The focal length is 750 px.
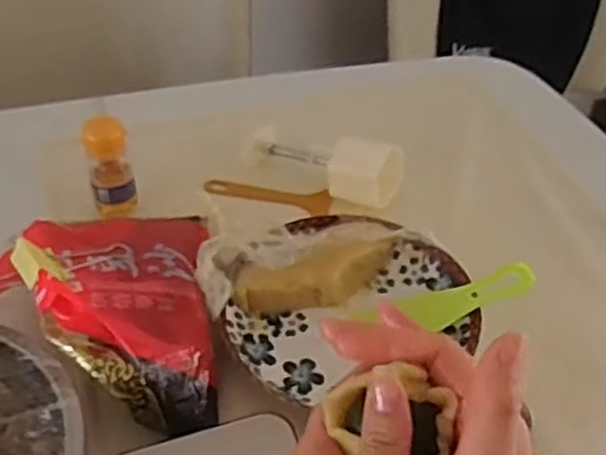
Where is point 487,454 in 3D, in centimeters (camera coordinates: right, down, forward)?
(6.7, 8.2, 27.1)

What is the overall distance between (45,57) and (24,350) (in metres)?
0.568

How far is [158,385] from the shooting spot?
18.79 inches

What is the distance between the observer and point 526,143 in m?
0.752

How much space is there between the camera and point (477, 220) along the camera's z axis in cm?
68.5

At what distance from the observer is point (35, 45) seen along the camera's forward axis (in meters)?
0.933

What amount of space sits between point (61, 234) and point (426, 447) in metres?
0.343

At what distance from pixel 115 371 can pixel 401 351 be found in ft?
0.728

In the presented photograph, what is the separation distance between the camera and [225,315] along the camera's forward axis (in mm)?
559

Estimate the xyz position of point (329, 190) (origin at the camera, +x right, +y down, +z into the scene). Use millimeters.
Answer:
(25, -34, 680)

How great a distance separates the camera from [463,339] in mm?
547

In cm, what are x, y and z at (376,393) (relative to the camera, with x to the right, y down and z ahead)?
(2.9, 6.5, 29.6)

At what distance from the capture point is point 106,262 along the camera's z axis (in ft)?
1.743

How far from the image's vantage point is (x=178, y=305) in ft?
1.694

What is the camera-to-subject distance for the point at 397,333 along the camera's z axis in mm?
321

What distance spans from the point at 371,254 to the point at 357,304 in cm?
4.2

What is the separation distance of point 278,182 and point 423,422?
0.428m

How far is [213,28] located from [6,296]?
0.530 meters
